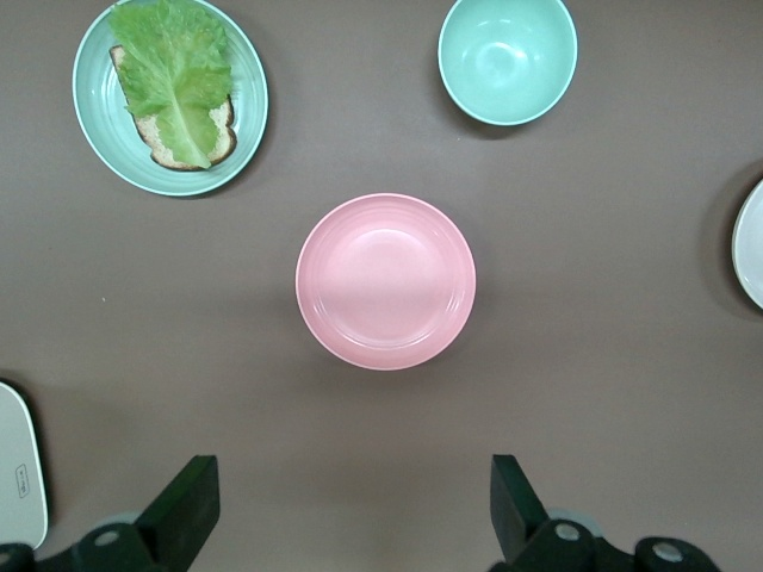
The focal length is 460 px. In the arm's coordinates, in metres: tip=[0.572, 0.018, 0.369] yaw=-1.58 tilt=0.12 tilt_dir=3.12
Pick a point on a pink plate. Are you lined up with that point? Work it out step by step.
Pink plate: at (385, 267)
Where the gripper would land: (376, 278)
Offset right in the image ≈ 0.011 m
Offset up in the image ≈ 0.012 m
Image right, in the arm's axes = (cos(yaw), sin(yaw)) = (cos(-1.58), sin(-1.58)) = (-0.009, -1.000)
Image up, in the arm's axes = (-sin(yaw), cos(yaw)) = (1.000, -0.009)
Move = offset right × image right + offset up × image up = 0.011 × (-0.009, -1.000) + 0.012 × (1.000, -0.009) = (0.012, -0.011) m
Target = tip + move = (0.572, 0.018) + (0.012, -0.011) = (0.584, 0.007) m
Distance to move = √(0.012² + (-0.011)²) = 0.016 m
Lined up (within 0.02 m)? 0.016 < 0.02, so yes
